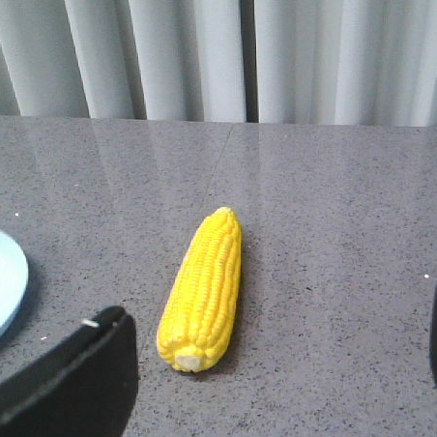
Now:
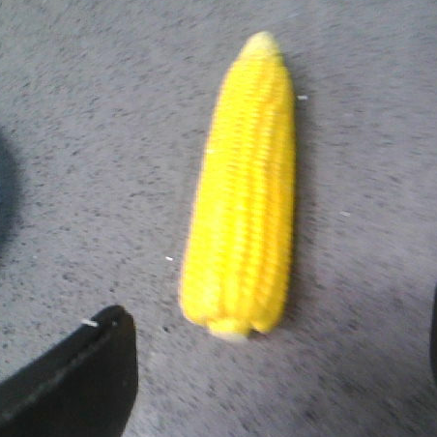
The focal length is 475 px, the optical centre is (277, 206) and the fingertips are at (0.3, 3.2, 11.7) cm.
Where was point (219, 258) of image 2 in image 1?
[187, 305]
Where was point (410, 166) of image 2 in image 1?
[317, 281]
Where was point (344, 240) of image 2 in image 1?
[272, 321]
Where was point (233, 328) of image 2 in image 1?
[192, 352]
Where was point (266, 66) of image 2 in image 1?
[226, 218]
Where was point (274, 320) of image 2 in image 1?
[220, 350]
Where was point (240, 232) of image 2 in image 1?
[202, 293]
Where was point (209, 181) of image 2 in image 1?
[184, 270]
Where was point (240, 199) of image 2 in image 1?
[204, 276]
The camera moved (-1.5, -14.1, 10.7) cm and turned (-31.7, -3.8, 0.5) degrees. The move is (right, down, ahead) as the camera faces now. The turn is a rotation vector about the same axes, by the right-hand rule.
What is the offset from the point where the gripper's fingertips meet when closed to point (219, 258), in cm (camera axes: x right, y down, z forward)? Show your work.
In image 1: (187, 305)
Lens distortion: small
Corrected for the turn = (187, 305) rotated by (31.7, 3.8, -0.5) degrees = (217, 35)
Disparity in y = 35 − 258 = -223 px
Pixels from centre = 35 − 206 = -171 px
Depth = (focal length × move down − pixels from centre × move ahead) / disparity = (475 × (-14.1) − (-171) × 10.7) / (-223) = (-6697.5 − (-1829.7)) / (-223) = -4867.8 / (-223) = 21.8 cm
Right of the camera = (x − centre x) × depth / focal length = (219 − 277) × 21.8 / 475 = -2.7 cm
Down from the camera = (y − centre y) × depth / focal length = (258 − 206) × 21.8 / 475 = 2.4 cm
From the fingertips = (right, down, depth) − fingertips = (-2.7, 2.4, 21.8) − (0.3, 3.2, 11.7) = (-3.0, -0.8, 10.1) cm
Would closing now pinch that exact spot? no
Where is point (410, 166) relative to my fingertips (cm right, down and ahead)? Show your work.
In image 1: (317, 281)
Lens distortion: small
Corrected for the turn = (317, 281) rotated by (31.7, 3.8, -0.5) degrees = (353, 6)
Disparity in y = 6 − 166 = -160 px
Pixels from centre = 6 − 206 = -200 px
Depth = (focal length × move down − pixels from centre × move ahead) / disparity = (475 × (-14.1) − (-200) × 10.7) / (-160) = (-6697.5 − (-2140)) / (-160) = -4557.5 / (-160) = 28.5 cm
Right of the camera = (x − centre x) × depth / focal length = (410 − 277) × 28.5 / 475 = 8.0 cm
Down from the camera = (y − centre y) × depth / focal length = (166 − 206) × 28.5 / 475 = -2.4 cm
From the fingertips = (right, down, depth) − fingertips = (8.0, -2.4, 28.5) − (0.3, 3.2, 11.7) = (7.7, -5.6, 16.8) cm
Would closing now pinch that exact spot? no
